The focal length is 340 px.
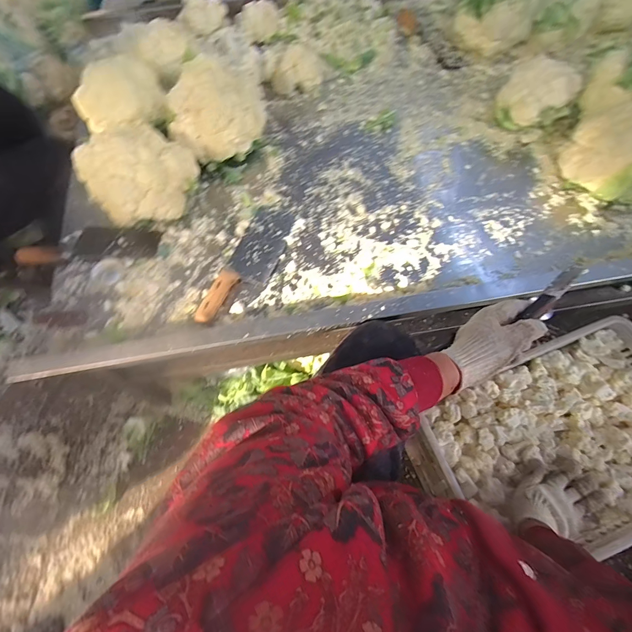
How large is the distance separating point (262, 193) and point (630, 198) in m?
0.781

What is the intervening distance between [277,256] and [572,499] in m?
0.709

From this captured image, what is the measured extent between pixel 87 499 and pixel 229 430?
85.3 cm

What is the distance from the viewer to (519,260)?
2.234ft

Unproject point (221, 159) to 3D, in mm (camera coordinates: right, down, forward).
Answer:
(-212, -350, 767)

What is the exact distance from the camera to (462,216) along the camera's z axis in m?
0.720

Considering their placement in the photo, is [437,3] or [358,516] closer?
[358,516]

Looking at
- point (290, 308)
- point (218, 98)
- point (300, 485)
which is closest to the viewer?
point (300, 485)

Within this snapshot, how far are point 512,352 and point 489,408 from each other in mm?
358

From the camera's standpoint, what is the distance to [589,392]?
0.727 metres

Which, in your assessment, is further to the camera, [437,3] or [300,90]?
[437,3]

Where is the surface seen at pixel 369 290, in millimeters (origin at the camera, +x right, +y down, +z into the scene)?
(99, -46, 631)

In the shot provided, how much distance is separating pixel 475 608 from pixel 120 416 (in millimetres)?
1016

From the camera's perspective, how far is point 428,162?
2.558 ft

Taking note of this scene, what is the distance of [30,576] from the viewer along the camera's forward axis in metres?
0.815

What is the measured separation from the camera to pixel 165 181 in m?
0.655

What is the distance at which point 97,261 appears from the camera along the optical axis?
0.711 m

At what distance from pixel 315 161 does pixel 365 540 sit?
0.797 m

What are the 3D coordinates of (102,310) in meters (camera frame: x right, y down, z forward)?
(-0.406, -0.011, 0.650)

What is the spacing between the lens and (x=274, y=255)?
688mm

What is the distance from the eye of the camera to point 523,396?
727 mm

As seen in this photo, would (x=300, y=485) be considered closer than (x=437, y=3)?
Yes

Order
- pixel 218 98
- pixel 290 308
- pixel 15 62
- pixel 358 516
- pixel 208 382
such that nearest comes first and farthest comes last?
pixel 358 516, pixel 290 308, pixel 218 98, pixel 208 382, pixel 15 62
